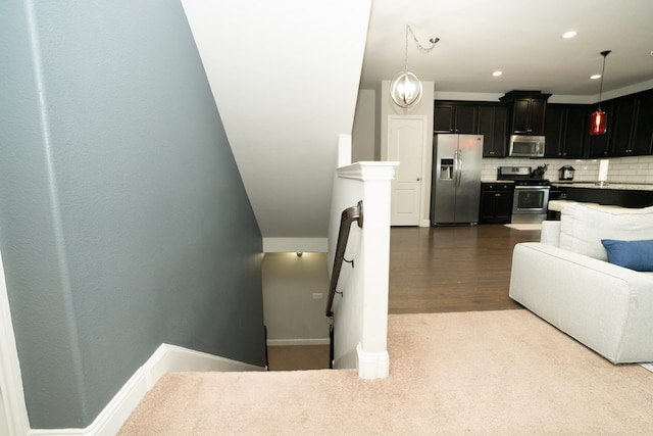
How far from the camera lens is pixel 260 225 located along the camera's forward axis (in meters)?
4.22

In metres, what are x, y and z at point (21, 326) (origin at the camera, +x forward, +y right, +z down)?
(0.94, -0.93, 0.33)

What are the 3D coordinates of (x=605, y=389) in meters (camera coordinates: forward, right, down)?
(1.40, 1.27, 0.78)

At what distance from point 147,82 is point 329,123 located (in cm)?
154

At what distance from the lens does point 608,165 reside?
6.14 metres

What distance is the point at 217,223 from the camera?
2412 millimetres

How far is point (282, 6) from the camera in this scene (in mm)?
1856

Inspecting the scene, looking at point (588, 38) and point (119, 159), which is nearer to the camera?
point (119, 159)

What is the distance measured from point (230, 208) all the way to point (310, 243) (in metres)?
2.05

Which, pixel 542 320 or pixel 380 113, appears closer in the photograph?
pixel 542 320

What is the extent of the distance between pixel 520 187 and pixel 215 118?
18.9 ft

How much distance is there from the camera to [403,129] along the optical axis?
538 centimetres

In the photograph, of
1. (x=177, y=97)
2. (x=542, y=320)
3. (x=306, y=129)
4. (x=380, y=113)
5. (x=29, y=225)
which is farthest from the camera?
(x=380, y=113)

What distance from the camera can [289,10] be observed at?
6.17 feet

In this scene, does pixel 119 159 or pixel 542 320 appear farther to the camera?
pixel 542 320

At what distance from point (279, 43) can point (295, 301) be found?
4.86 m

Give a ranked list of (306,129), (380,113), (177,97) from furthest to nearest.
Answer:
(380,113)
(306,129)
(177,97)

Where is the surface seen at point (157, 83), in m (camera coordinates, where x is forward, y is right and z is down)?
(1.45, -0.80, -0.64)

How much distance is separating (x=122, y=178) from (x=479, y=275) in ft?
9.90

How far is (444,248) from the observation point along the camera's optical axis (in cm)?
405

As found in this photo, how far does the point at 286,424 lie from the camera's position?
3.82 feet

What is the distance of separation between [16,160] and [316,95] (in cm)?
193

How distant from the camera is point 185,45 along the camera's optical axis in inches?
71.7
